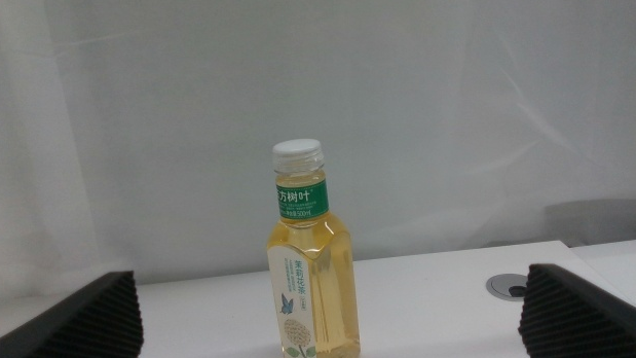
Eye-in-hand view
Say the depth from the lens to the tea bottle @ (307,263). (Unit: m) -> 0.35 metres
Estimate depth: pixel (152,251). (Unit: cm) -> 61 centimetres
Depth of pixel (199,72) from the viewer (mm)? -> 543 millimetres
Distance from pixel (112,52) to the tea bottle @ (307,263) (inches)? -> 14 inches
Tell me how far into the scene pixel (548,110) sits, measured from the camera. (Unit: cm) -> 59 centimetres
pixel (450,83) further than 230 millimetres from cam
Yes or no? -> yes
